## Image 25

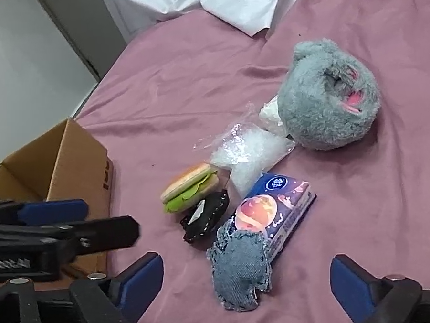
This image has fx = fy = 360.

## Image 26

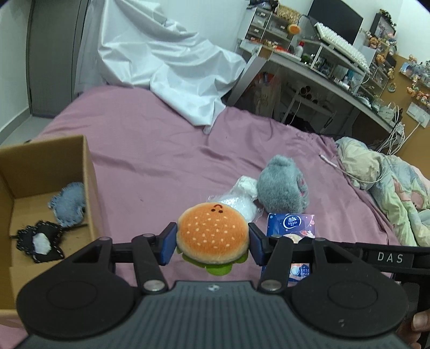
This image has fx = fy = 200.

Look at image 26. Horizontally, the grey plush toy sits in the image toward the right.
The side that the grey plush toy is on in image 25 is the right.
